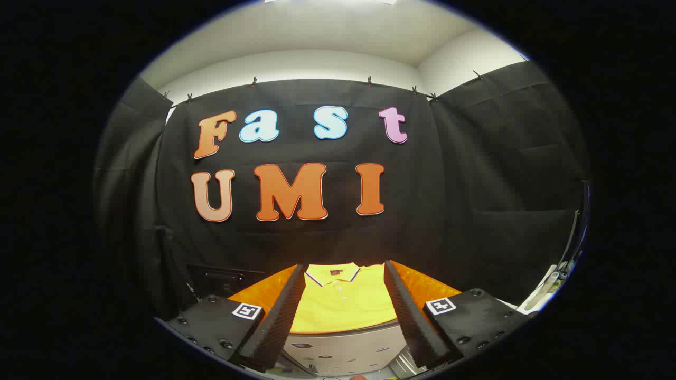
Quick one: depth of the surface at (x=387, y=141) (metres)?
Around 1.015 meters
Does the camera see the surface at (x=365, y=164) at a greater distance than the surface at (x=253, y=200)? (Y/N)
Y
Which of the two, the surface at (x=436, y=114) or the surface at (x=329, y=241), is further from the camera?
The surface at (x=436, y=114)
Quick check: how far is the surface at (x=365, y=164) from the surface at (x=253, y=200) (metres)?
Around 0.668 meters
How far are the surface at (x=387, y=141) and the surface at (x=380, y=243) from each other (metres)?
Around 0.723 meters
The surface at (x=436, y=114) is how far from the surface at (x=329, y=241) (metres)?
Around 1.334 meters
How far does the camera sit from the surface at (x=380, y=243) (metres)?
Around 0.989 meters
